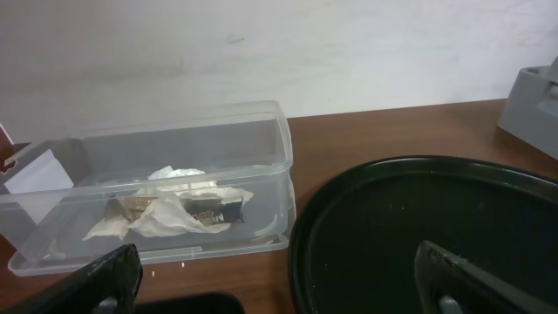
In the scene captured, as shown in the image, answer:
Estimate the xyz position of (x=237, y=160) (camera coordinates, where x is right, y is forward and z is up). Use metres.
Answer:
(-0.070, 0.460, -0.003)

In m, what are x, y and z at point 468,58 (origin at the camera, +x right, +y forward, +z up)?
(0.397, 0.591, 0.209)

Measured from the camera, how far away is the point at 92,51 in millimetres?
530

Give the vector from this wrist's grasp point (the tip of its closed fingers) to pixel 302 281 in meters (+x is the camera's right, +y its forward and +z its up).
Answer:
(0.022, 0.169, -0.082)

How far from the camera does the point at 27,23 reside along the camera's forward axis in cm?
50.1

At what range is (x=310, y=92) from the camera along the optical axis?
1.979 feet

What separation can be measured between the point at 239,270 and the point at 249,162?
19.9cm

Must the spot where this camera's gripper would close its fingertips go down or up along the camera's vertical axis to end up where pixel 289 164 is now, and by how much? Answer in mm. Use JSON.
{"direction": "up", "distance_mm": 28}

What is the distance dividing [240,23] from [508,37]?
54.7 centimetres

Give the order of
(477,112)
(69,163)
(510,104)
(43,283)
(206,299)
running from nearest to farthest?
(206,299), (43,283), (69,163), (510,104), (477,112)

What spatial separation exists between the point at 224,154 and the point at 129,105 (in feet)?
0.918

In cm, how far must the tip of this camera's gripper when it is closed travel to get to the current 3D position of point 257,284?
20.4

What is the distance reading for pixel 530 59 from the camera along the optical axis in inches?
23.67

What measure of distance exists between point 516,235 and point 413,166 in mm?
140

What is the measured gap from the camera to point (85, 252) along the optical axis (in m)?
0.313

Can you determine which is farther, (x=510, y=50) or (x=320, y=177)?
(x=510, y=50)

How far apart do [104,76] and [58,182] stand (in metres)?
0.272

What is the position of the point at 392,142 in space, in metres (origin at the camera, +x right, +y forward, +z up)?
(0.199, 0.501, 0.028)

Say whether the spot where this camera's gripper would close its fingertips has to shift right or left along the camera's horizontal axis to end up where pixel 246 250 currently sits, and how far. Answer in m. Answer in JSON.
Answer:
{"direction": "left", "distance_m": 0.036}

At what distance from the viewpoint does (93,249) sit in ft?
1.022

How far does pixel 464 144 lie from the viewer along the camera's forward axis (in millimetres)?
478

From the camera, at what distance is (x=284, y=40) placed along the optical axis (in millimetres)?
549

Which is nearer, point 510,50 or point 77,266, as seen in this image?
point 77,266

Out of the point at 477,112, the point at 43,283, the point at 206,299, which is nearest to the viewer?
the point at 206,299

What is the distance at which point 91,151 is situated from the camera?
1.432ft

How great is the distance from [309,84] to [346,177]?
279mm

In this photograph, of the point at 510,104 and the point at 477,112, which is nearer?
the point at 510,104
